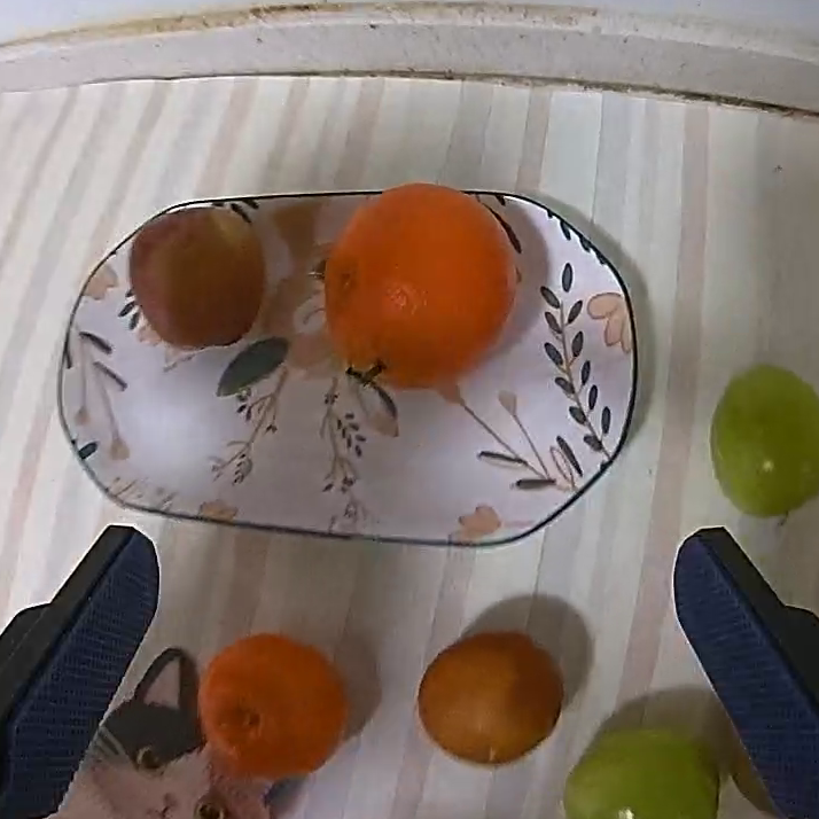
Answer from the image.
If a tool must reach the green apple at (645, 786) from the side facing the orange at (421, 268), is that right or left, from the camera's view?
Left.
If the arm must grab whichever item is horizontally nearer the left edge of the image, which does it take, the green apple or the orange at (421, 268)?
The orange.
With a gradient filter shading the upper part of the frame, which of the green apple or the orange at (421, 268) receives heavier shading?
The orange.
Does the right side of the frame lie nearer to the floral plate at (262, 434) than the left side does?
No.
